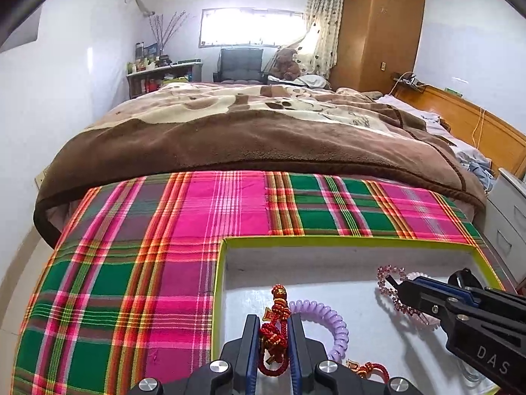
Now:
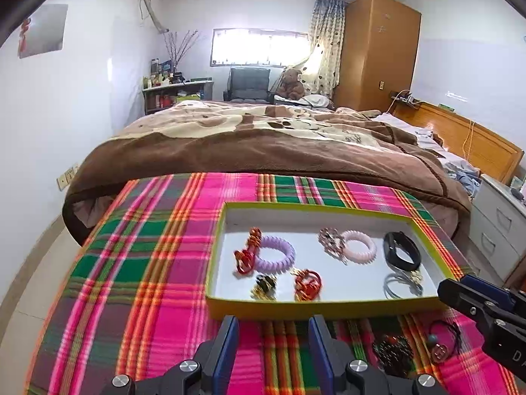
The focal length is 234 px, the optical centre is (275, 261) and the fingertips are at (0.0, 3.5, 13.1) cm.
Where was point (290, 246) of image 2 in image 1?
[338, 319]
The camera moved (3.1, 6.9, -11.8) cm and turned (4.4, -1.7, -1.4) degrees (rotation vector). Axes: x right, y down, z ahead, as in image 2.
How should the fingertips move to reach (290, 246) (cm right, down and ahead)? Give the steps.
In image 1: (338, 319)
Lens distortion: small
Corrected for the turn = (338, 319) rotated by (-4.4, 1.7, 1.4) degrees = (345, 341)
Disparity in y = 341 - 246 = 95 px
Pixels from centre = 341 - 261 = 80 px
Depth = (focal length × move down - pixels from centre × move ahead) / disparity = (234 × 6.9 - 80 × (-11.8)) / 95 = (1614.6 - (-944)) / 95 = 2558.6 / 95 = 26.9 cm
Right of the camera = (x - centre x) × depth / focal length = (290 - 275) × 26.9 / 234 = 1.7 cm
Down from the camera = (y - centre y) × depth / focal length = (246 - 261) × 26.9 / 234 = -1.7 cm
From the fingertips = (right, down, depth) - fingertips = (1.7, -1.7, 26.9) - (0.0, 3.5, 13.1) = (1.7, -5.2, 13.8) cm
If I closed now, would that point be between the fingertips? no
